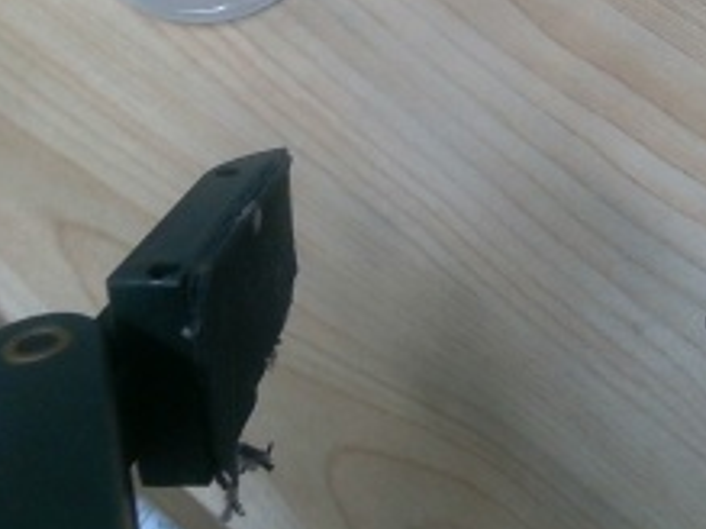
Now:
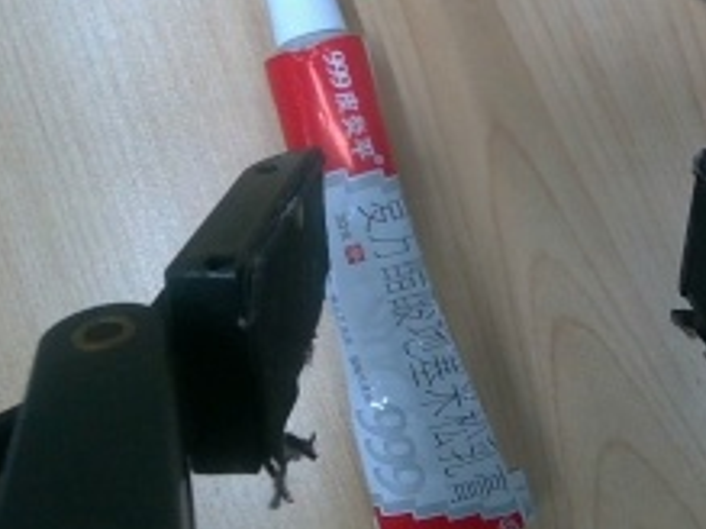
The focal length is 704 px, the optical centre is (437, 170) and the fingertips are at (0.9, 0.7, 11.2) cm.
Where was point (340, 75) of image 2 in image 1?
out of view
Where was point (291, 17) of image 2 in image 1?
out of view
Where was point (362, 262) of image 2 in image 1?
out of view
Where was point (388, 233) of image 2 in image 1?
out of view
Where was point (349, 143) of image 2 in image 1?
out of view
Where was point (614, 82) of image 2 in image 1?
[160, 129]
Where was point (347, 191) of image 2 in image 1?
out of view
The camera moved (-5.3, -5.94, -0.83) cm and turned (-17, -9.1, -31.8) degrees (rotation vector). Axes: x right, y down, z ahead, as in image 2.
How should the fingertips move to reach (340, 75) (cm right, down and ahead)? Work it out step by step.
Match in image 1: out of view, so can't triangulate
Depth ~ 13.8 cm
Right of the camera = (x - centre x) * depth / focal length = (340 - 437) * 13.8 / 704 = -1.9 cm
Down from the camera = (y - centre y) * depth / focal length = (75 - 170) * 13.8 / 704 = -1.9 cm
Offset = (right, down, depth) - fingertips = (-1.9, -1.9, 13.8) - (0.9, 0.7, 11.2) = (-2.8, -2.6, 2.6) cm
Would closing now pinch that exact spot? no
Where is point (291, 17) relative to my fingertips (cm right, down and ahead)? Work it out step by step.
Match in image 1: out of view, so can't triangulate
Depth ~ 14.1 cm
Right of the camera = (x - centre x) * depth / focal length = (291 - 437) * 14.1 / 704 = -2.9 cm
Down from the camera = (y - centre y) * depth / focal length = (17 - 170) * 14.1 / 704 = -3.1 cm
Offset = (right, down, depth) - fingertips = (-2.9, -3.1, 14.1) - (0.9, 0.7, 11.2) = (-3.8, -3.8, 2.9) cm
Would closing now pinch that exact spot? no
